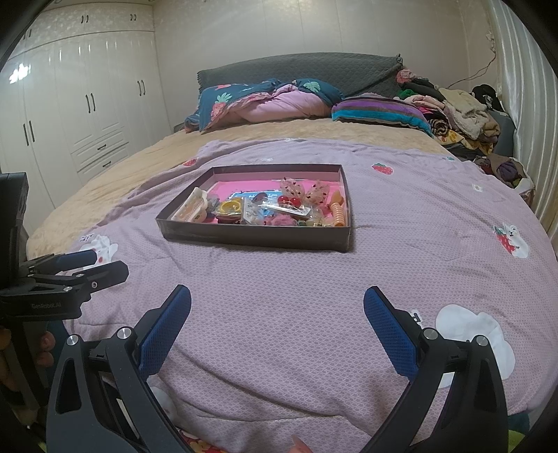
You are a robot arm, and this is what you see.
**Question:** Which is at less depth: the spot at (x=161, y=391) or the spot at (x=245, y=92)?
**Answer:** The spot at (x=161, y=391).

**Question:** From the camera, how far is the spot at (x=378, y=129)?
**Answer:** 923 millimetres.

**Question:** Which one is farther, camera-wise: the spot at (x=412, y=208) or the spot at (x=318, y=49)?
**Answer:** The spot at (x=318, y=49).

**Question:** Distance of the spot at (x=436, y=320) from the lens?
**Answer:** 162 millimetres.

